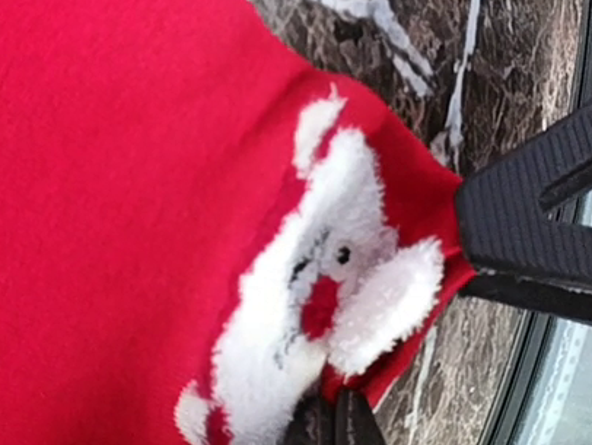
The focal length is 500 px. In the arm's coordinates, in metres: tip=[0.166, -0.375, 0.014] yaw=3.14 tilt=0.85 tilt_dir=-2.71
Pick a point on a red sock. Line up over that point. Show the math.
Red sock: at (145, 223)
Where the gripper would land: (327, 408)
Gap right in the picture ≈ -0.034 m
Gap up in the picture ≈ 0.045 m
Picture right, in the arm's axes = (cos(yaw), sin(yaw)) = (cos(3.14), sin(3.14)) = (-1.000, 0.002)
Picture up, in the arm's axes = (-sin(yaw), cos(yaw)) = (-0.002, -1.000)
Move = gap right × picture right + gap up × picture up = -0.034 × (-1.000, 0.002) + 0.045 × (-0.002, -1.000) = (0.034, -0.045) m
Goal = tip + move = (0.166, -0.375) + (0.034, -0.045) = (0.200, -0.420) m
Distance to move = √(0.034² + (-0.045)²) = 0.056 m
Lined up before moving (within 0.02 m)? 0.056 ≥ 0.02, so no
